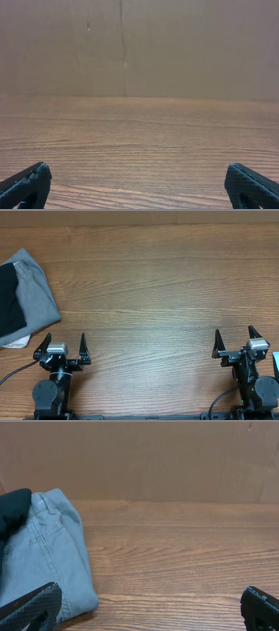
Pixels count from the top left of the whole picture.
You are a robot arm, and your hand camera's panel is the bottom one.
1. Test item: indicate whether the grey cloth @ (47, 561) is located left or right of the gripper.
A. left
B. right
A
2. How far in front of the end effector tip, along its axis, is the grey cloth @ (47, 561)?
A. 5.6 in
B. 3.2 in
A
